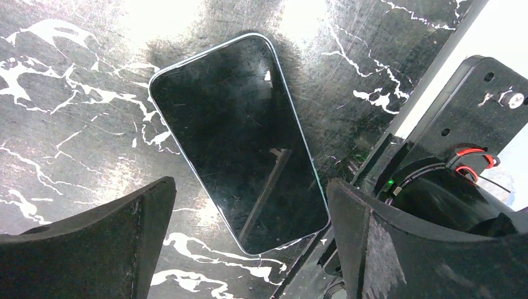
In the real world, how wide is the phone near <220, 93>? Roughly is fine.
7 cm
